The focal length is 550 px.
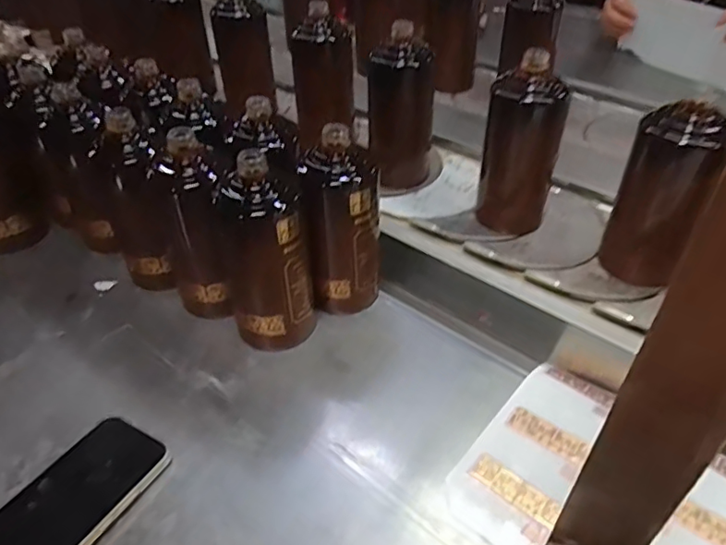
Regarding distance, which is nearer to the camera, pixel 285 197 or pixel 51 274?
pixel 285 197

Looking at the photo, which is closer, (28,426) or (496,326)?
(28,426)

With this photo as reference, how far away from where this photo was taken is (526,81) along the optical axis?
553mm

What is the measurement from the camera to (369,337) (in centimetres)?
55.9

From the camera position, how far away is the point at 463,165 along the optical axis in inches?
29.68

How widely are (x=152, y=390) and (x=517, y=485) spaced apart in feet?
1.071

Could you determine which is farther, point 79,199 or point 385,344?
point 79,199

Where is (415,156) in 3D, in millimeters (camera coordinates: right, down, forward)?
(67, -149, 705)

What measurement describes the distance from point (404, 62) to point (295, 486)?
18.57 inches

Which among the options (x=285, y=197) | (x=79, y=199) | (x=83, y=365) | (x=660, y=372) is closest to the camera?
(x=660, y=372)

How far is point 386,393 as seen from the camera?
50.2 centimetres

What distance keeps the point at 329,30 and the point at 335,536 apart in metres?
0.591

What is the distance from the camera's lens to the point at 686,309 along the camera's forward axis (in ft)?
0.629

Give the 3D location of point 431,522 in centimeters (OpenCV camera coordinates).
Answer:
(5.1, 18.7, 41.1)

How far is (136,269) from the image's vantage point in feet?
1.979

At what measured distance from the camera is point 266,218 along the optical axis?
46.7 centimetres

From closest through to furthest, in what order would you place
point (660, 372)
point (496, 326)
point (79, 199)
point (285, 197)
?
point (660, 372) < point (285, 197) < point (496, 326) < point (79, 199)

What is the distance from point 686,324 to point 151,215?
0.507 meters

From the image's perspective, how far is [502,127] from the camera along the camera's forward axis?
57.8 centimetres

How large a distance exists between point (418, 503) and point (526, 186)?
14.16 inches

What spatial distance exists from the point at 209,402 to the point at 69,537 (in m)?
0.147

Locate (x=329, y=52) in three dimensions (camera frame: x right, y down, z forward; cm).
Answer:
(-4.4, -28.8, 71.8)

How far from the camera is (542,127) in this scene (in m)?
0.569
